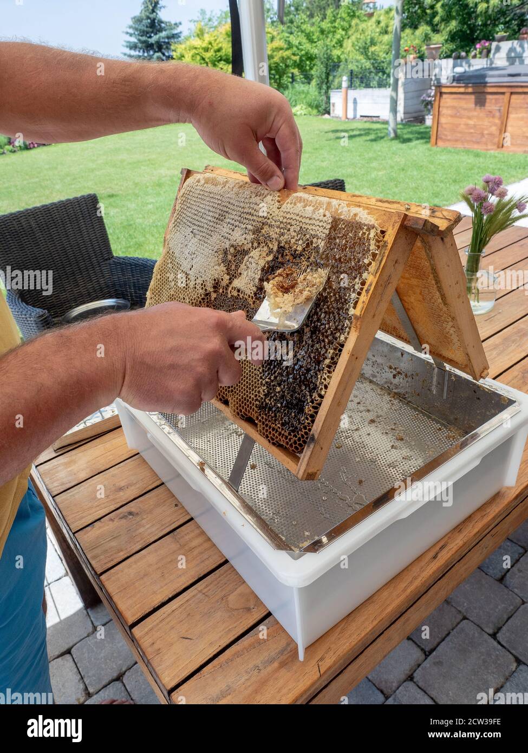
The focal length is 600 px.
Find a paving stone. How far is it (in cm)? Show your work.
Position in the image: (464, 666)
Opposite edges: (420, 687), (504, 649)
Span in pixels = √((504 − 420)² + (687 − 649)²) = 92 px
Actual span ≈ 17.0 cm
Depth = focal length × actual span ÷ span in pixels = 600 × 17.0 ÷ 92 = 110.9 cm
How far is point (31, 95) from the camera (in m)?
0.852
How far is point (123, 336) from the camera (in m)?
0.682
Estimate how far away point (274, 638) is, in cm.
76.8
